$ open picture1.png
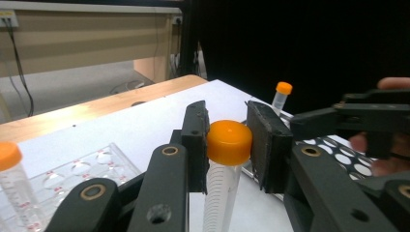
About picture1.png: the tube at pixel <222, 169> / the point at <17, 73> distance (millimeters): 1554
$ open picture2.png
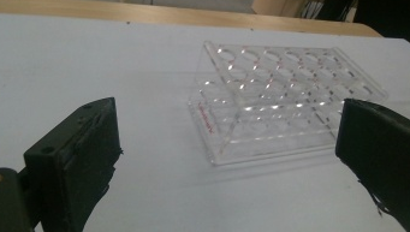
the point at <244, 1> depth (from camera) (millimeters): 2432
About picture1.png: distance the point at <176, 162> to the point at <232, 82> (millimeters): 1392
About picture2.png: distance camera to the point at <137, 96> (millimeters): 262
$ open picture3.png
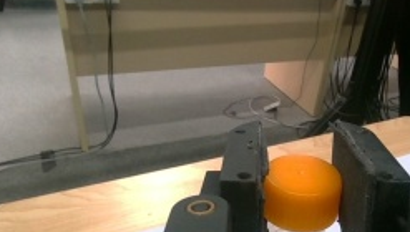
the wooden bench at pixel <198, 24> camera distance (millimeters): 1481
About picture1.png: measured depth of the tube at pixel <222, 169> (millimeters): 88
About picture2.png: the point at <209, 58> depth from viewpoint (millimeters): 215
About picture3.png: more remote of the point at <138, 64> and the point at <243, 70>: point at <243, 70>
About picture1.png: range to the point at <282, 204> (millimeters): 289
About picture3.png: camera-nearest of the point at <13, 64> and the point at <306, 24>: point at <306, 24>
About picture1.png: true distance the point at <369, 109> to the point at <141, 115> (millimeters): 366
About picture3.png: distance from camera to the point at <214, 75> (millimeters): 2401
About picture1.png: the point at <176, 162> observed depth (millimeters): 65
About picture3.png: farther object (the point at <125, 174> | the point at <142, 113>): point at <142, 113>
